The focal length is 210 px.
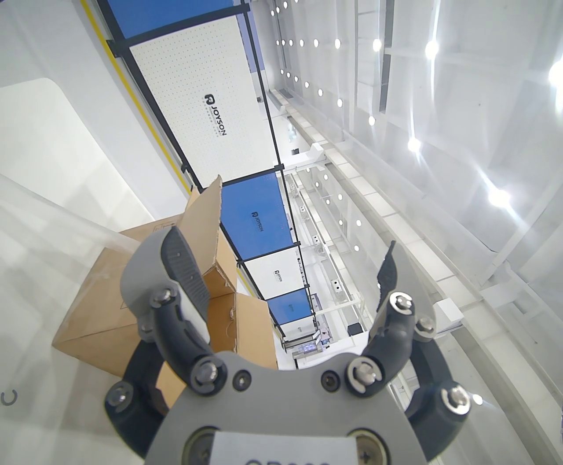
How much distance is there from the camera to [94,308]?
0.933 feet

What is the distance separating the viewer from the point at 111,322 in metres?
0.27

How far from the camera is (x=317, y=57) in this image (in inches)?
260.97

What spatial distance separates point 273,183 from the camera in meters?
2.78

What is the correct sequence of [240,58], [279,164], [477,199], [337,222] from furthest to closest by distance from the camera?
1. [337,222]
2. [477,199]
3. [279,164]
4. [240,58]

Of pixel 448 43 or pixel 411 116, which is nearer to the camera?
pixel 448 43

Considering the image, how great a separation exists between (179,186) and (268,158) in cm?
107.3

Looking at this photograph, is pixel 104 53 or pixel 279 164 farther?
pixel 279 164

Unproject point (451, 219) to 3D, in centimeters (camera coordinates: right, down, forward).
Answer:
(367.7, -30.4, 459.4)

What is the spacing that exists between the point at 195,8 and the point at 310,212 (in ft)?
20.36

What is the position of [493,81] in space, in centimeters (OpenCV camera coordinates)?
(327.3, -240.6, 295.7)

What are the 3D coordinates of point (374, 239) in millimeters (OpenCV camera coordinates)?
(2686, 205, 6495)

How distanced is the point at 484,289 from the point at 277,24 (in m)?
10.31

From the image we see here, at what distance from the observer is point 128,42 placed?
1.59 meters

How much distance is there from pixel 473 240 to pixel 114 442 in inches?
228.50

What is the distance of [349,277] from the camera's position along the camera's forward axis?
7.02 metres

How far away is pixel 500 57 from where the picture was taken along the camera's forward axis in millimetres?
2704

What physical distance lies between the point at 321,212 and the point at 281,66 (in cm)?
605.6

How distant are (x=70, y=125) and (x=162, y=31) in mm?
1989

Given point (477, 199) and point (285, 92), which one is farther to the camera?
point (285, 92)

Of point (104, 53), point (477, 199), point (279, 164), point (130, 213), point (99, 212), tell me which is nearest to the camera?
point (99, 212)

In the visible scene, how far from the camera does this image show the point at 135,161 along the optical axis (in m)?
1.59

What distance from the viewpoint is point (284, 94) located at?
8.48 meters
